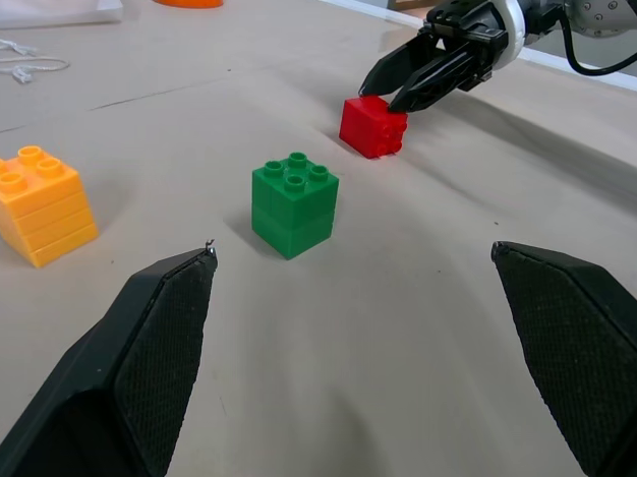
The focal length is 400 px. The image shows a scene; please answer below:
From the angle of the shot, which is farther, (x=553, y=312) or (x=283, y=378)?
(x=283, y=378)

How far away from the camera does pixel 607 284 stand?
7.1 centimetres

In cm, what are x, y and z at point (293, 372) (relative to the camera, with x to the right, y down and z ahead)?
(-1.0, 5.1, 15.2)

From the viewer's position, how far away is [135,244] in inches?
7.79

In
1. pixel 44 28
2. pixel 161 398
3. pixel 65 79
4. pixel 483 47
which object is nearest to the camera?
pixel 161 398

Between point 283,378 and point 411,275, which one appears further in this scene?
point 411,275

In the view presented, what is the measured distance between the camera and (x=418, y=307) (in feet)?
0.61

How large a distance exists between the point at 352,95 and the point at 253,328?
28.6 cm

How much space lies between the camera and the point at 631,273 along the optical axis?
22.3 centimetres

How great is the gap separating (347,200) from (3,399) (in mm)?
185

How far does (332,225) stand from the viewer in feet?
0.75

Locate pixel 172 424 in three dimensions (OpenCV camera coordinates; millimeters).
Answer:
(-27, 34, 73)

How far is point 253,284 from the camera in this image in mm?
187

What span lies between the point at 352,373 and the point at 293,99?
0.902 feet

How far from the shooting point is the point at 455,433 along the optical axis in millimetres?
139

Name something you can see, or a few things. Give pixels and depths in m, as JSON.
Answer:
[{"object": "green cube", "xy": [293, 206], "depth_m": 0.182}]

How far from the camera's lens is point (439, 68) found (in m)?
0.28

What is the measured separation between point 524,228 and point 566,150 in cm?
14.8
